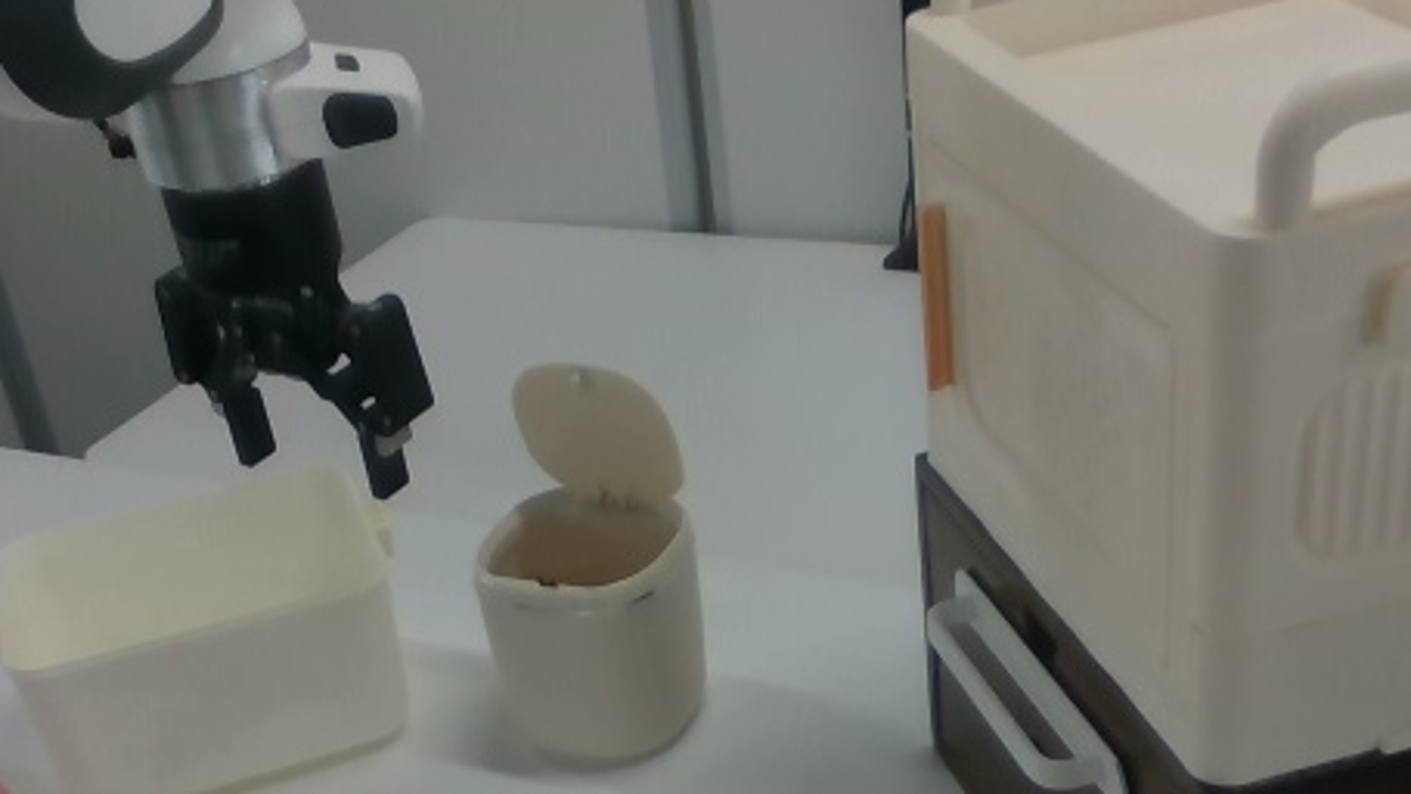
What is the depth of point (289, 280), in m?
0.86
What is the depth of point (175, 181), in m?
0.83
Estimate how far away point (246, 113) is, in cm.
81.0
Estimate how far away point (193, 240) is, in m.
0.85
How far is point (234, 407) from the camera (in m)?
0.95
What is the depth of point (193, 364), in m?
0.95
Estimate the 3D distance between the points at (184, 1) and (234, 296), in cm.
15.2
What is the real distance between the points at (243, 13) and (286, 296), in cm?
13.3
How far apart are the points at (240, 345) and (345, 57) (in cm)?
14.6
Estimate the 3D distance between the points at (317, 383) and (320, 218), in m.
0.08
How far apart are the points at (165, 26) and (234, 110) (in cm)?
7.2
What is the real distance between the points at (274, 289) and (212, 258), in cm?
3.0
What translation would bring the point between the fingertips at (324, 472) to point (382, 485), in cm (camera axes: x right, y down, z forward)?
3.5, 0.9, -3.6
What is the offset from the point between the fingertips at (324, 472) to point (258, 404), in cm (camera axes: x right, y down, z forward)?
-3.6, -3.6, 1.2
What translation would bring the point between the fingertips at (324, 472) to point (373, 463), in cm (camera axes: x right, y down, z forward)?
3.2, 0.0, -4.5
